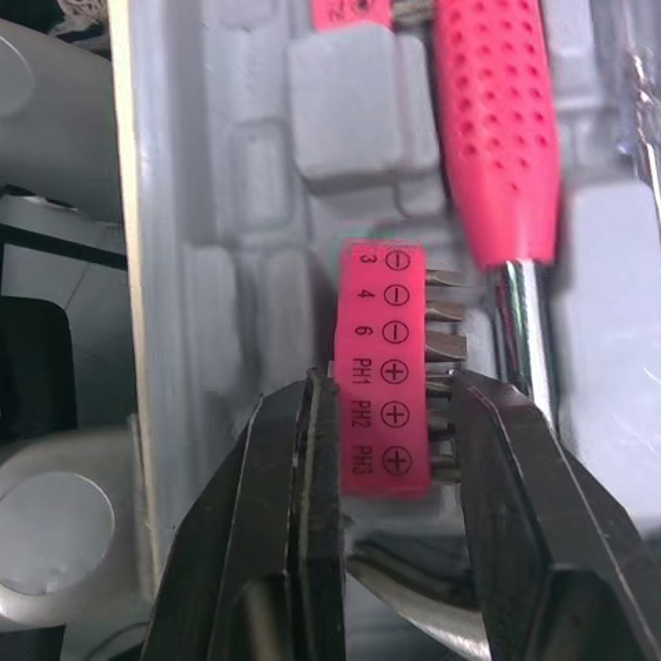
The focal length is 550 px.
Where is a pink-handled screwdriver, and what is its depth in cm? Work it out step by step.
Pixel: (493, 72)
Endpoints: (458, 213), (557, 205)
Size in pixels = √((557 - 458)² + (213 - 205)²) = 99 px
Physical size ≈ 1.9 cm
Distance from the camera = focal length × physical size / size in pixels = 550 × 1.9 / 99 = 10.6 cm
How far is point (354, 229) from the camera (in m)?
0.119
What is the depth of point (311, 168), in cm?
11.1
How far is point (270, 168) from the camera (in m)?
0.120
